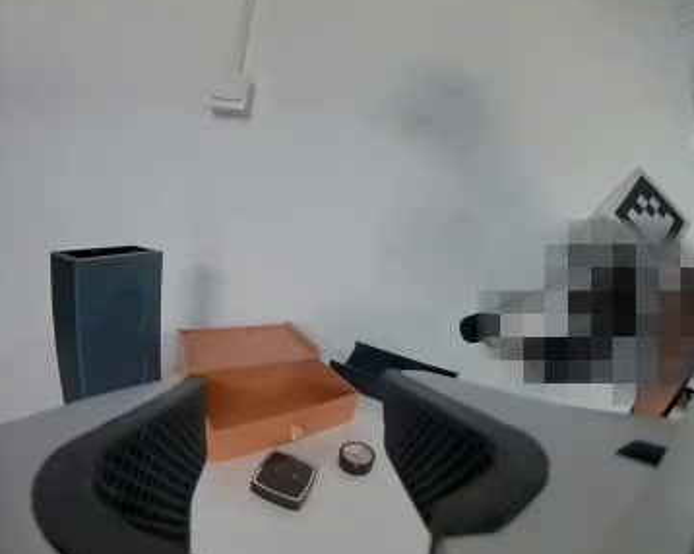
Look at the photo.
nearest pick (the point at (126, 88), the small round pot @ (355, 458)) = small round pot @ (355, 458)
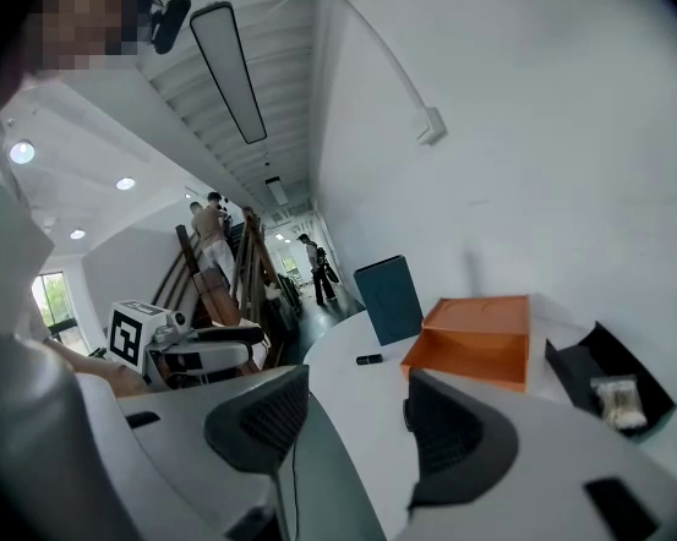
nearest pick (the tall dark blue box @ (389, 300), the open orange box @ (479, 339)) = open orange box
